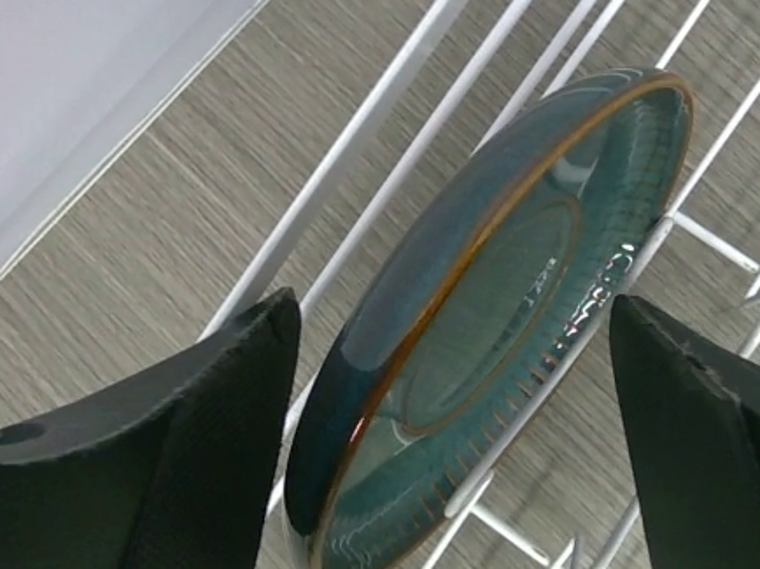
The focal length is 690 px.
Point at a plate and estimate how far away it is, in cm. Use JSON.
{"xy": [429, 415], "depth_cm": 17.6}
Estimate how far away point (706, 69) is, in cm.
23.1
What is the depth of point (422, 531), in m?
0.18
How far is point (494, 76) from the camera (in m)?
0.24
